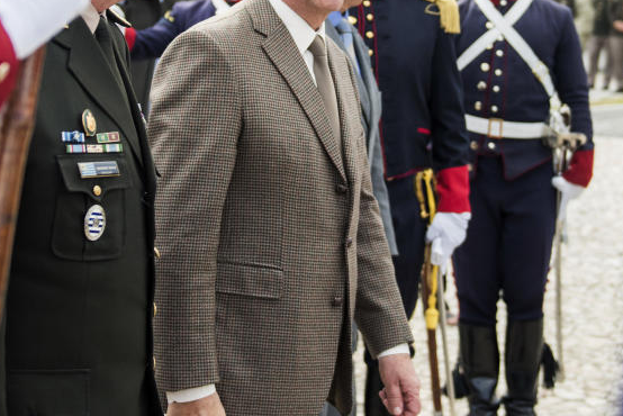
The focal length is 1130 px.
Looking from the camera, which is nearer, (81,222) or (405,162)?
(81,222)

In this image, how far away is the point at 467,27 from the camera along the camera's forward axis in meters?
5.35

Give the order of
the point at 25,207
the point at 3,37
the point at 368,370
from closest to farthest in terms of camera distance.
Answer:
the point at 3,37, the point at 25,207, the point at 368,370

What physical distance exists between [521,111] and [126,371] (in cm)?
337

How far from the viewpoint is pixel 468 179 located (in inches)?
185

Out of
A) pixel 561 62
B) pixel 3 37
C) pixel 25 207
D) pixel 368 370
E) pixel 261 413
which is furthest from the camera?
pixel 561 62

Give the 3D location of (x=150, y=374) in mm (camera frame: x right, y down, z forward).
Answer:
(-330, 341, 2321)

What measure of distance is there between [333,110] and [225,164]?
0.39m

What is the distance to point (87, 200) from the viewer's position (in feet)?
6.92

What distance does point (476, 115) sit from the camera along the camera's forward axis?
5258mm

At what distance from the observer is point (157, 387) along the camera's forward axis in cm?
247

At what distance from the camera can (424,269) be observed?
4.61 meters

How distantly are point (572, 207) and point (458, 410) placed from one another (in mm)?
5747

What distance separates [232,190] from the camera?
105 inches

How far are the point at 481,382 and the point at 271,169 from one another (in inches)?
106

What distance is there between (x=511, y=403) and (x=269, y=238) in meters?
2.71

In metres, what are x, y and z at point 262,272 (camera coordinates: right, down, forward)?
(-0.12, 0.15, 2.67)

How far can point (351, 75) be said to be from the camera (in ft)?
10.2

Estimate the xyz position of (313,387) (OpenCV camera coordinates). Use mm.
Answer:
(3, 431, 2755)

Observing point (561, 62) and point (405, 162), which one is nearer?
point (405, 162)

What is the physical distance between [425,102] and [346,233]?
1703 mm

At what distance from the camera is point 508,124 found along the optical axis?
5.21 metres
